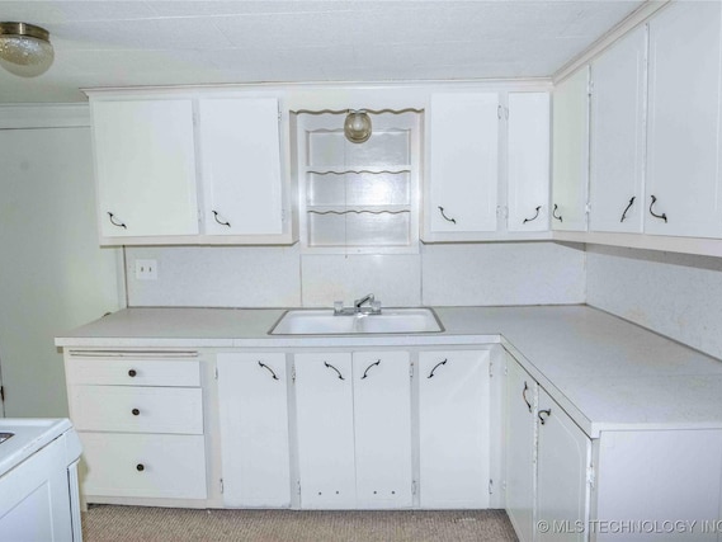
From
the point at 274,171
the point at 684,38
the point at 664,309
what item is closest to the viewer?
the point at 684,38

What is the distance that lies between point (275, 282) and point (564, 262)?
1.65 metres

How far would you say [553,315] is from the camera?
8.22ft

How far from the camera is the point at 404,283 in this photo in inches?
109

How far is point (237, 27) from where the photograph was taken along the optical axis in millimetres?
1671

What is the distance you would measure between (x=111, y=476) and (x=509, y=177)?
2.42 m

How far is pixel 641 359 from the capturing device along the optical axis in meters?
1.72

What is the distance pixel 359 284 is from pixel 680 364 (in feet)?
5.20

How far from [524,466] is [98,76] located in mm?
2493

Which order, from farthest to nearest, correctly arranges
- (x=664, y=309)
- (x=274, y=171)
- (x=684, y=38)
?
(x=274, y=171) > (x=664, y=309) > (x=684, y=38)

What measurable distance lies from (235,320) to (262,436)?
0.61 m

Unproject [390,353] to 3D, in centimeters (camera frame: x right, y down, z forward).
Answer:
(13, 37, 219)

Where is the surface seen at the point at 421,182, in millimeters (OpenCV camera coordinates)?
(334, -487, 2647)

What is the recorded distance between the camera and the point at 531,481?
5.91 feet

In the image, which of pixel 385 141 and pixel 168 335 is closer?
pixel 168 335

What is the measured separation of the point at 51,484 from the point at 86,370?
4.09 ft

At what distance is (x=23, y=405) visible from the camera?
293cm

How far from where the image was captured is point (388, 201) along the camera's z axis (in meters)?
2.75

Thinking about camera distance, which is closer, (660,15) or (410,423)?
(660,15)

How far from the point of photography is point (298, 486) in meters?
2.27

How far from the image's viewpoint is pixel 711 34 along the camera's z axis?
123 centimetres

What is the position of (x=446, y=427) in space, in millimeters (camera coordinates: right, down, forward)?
(393, 720, 2227)

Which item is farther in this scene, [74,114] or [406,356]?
[74,114]
